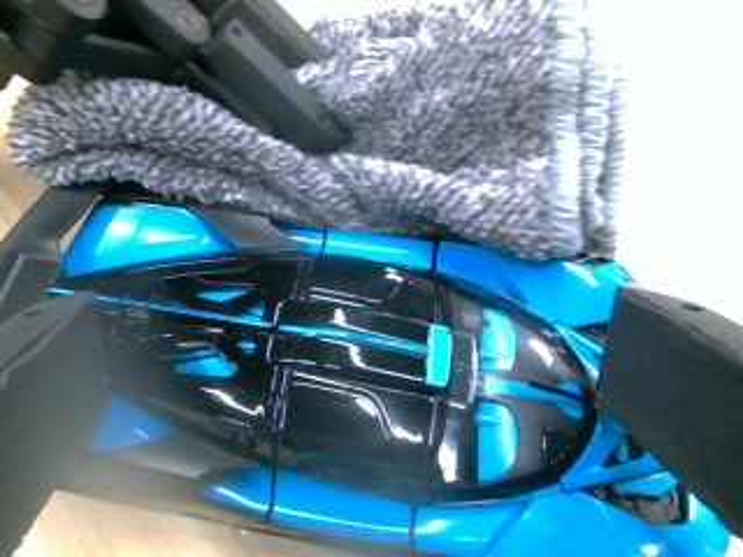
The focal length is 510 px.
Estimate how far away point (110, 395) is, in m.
0.10
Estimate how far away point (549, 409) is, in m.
0.09
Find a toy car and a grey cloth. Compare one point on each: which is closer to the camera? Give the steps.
Toy car: at (337, 384), depth ≈ 8.7 cm
Grey cloth: at (442, 140), depth ≈ 11.2 cm
Compare the depths: 8.7 < 11.2
Closer to the camera: toy car
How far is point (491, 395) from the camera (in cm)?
9.4
